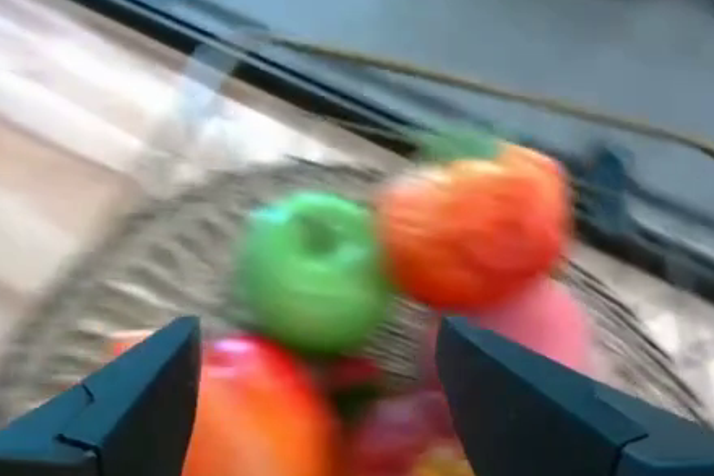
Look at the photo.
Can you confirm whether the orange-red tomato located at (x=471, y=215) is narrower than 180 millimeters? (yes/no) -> yes
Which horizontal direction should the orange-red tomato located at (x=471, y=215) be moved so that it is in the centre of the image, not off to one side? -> left
